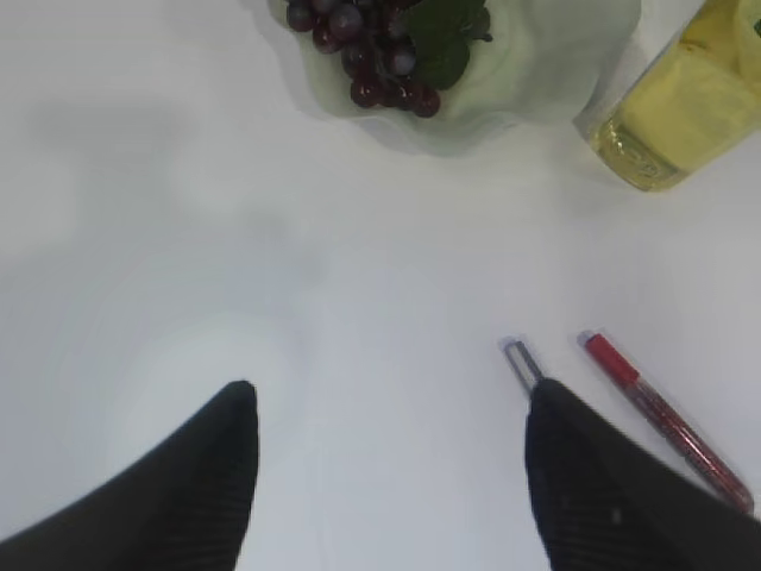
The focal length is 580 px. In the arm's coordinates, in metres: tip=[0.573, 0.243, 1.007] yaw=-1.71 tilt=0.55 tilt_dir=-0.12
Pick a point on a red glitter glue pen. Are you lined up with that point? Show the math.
Red glitter glue pen: pixel (667, 421)
Going straight down, the gripper lands at: (390, 391)
Gap right in the picture ≈ 0.163 m
Gap up in the picture ≈ -0.015 m
Picture right, in the arm's axes = (cos(yaw), sin(yaw)) = (cos(-1.71), sin(-1.71)) = (-0.139, -0.990)
Picture up, in the arm's axes = (-sin(yaw), cos(yaw)) = (0.990, -0.139)
Move = gap right × picture right + gap up × picture up = 0.163 × (-0.139, -0.990) + (-0.015) × (0.990, -0.139) = (-0.038, -0.159) m
Target = tip + move = (0.573, 0.243) + (-0.038, -0.159) = (0.535, 0.084) m
Length of the move = √((-0.038)² + (-0.159)²) = 0.163 m
Lined up (within 0.02 m)? 0.163 ≥ 0.02, so no
